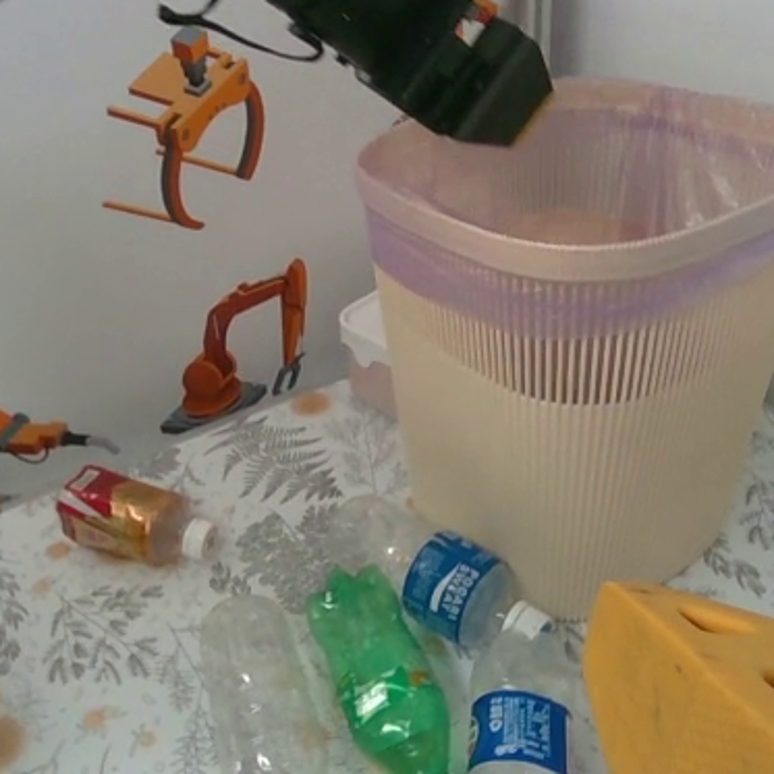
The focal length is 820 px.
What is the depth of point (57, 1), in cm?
65.6
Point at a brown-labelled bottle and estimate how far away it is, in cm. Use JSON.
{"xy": [121, 513], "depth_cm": 64.3}
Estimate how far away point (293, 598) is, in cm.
61.6
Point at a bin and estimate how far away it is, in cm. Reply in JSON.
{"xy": [600, 372], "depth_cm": 43.1}
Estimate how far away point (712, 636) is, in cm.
7.7
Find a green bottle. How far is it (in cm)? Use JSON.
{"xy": [382, 683], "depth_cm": 48.4}
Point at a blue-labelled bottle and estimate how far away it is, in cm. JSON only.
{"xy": [445, 584], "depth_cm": 53.4}
